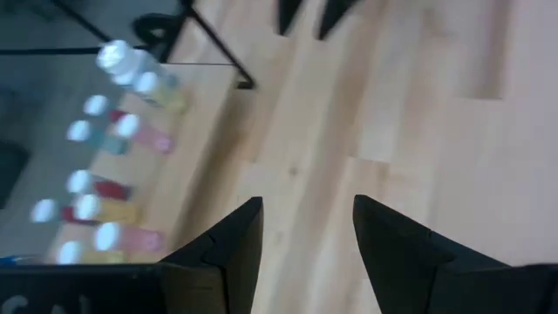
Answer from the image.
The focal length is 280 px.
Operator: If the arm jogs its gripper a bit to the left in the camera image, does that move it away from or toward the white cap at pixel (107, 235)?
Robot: toward
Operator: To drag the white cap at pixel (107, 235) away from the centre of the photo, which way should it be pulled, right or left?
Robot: left
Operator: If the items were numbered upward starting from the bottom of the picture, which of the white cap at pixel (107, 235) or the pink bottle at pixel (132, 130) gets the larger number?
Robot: the pink bottle
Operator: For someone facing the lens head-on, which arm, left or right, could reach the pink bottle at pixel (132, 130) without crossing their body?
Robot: right
